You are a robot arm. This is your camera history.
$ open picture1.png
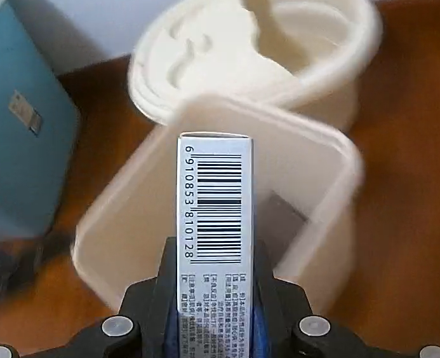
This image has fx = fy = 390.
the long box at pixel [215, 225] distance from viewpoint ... 4 inches.
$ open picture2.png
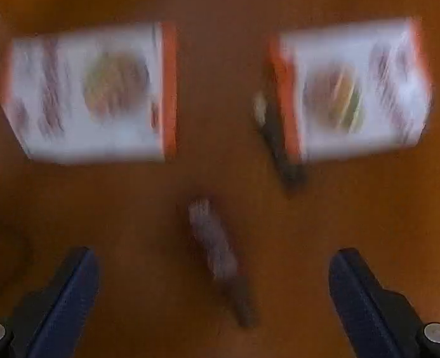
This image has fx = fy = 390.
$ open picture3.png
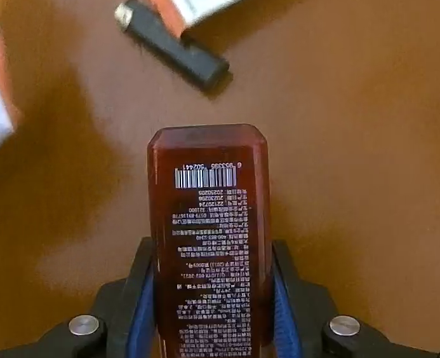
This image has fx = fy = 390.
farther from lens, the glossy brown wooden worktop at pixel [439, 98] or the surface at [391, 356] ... The glossy brown wooden worktop at pixel [439, 98].
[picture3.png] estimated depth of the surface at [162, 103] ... 8 inches.
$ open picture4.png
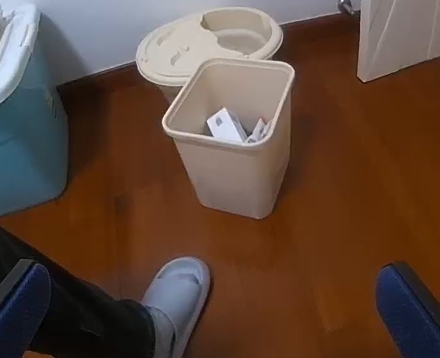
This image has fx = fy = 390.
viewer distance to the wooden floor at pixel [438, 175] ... 33 inches.
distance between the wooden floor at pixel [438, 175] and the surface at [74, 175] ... 36 inches.
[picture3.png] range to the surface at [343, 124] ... 7 inches.
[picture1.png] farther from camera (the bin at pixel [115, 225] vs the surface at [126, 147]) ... The surface at [126, 147].
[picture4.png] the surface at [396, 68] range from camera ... 42 inches.
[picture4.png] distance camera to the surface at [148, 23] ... 42 inches.
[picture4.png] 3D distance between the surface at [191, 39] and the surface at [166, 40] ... 3 inches.
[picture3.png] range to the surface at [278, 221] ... 7 inches.
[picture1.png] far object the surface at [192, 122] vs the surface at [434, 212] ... The surface at [434, 212].
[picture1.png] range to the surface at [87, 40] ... 31 inches.
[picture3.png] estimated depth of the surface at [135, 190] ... 8 inches.
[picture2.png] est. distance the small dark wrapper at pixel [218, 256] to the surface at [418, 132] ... 8 inches.
